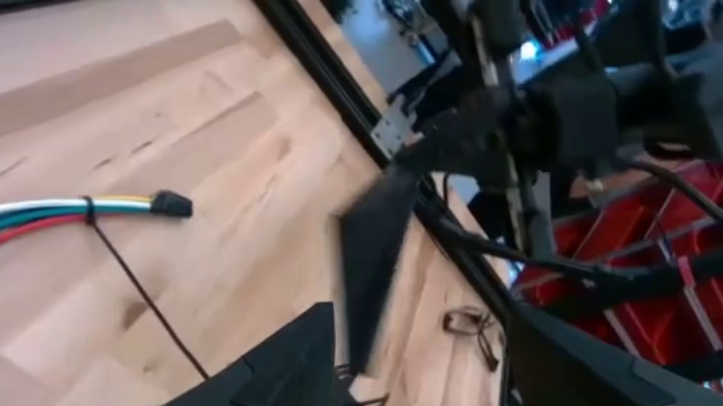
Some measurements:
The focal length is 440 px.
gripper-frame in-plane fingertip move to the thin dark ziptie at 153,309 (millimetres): left: 189, down: 104
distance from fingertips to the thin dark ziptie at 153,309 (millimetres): 294
